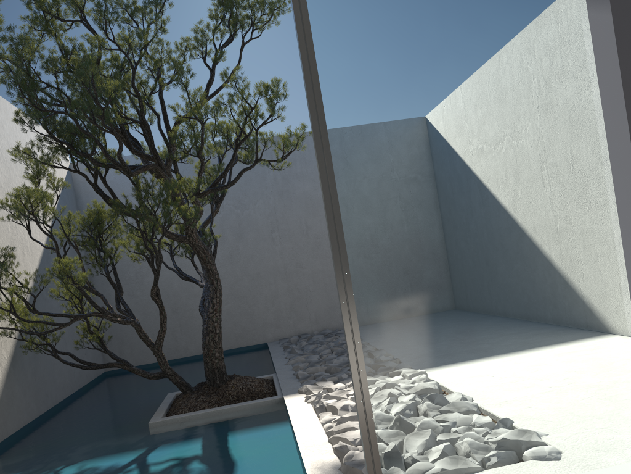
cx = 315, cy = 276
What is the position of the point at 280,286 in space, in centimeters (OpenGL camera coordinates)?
(-47, -14, -743)

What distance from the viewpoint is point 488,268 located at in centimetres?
165

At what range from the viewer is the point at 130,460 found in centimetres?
329

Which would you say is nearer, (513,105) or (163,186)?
(513,105)

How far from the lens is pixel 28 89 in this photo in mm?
3122

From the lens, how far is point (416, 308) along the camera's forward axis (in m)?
1.62

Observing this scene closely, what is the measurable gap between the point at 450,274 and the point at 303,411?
7.18ft

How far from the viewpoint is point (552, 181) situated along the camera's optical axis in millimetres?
1675

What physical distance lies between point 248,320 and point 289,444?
171 inches

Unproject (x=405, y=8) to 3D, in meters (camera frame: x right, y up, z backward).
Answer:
(0.27, 0.79, -1.62)

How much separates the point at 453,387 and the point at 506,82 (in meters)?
0.94

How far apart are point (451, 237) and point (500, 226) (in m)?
0.16

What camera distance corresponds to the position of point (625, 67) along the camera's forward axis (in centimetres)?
158

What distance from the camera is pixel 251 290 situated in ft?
24.2

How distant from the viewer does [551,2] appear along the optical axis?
167 cm

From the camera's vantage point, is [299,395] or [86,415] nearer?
[299,395]

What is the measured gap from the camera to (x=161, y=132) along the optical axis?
3.88m

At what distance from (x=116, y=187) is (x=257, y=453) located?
518cm

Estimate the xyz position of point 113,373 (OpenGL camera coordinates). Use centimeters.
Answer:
(-265, -127, -716)

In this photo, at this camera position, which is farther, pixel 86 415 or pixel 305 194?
pixel 305 194

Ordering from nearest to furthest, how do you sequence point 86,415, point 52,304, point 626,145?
point 626,145 < point 86,415 < point 52,304

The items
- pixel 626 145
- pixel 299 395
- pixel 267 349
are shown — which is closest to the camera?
pixel 626 145

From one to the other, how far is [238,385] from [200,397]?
0.33 m
